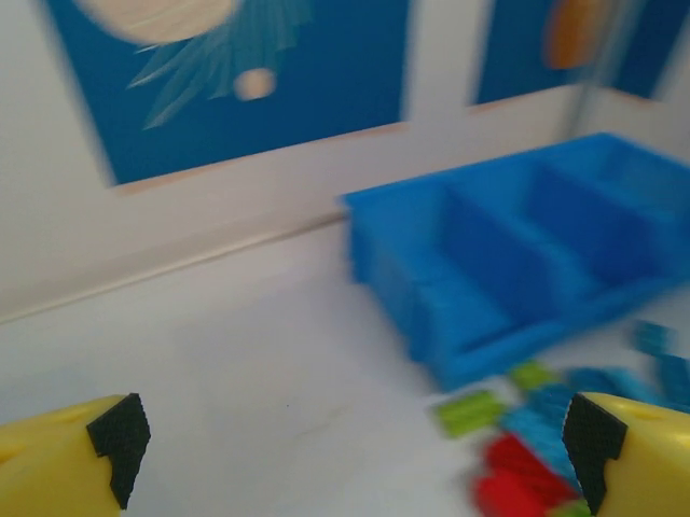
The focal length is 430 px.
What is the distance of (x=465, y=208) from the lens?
1.700ft

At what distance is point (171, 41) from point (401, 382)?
0.429 meters

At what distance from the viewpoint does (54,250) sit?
502 mm

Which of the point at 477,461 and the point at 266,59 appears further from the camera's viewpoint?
the point at 266,59

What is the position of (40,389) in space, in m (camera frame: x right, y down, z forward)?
(-0.310, 0.134, 0.427)

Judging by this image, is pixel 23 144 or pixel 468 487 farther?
pixel 23 144

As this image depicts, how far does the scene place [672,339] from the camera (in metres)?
0.469

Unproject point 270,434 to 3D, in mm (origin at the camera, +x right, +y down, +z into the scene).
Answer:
(-69, 163, 388)

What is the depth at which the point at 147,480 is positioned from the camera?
35.6 cm

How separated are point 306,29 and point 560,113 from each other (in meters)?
0.553

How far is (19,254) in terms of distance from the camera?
19.15 inches

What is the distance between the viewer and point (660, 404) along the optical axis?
385mm

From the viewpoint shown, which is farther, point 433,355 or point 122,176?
point 122,176

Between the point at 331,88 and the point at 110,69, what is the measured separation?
0.258 m

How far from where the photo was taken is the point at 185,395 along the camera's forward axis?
0.420 m

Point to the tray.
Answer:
[507,248]

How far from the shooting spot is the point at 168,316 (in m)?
0.506

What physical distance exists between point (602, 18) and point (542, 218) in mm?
397
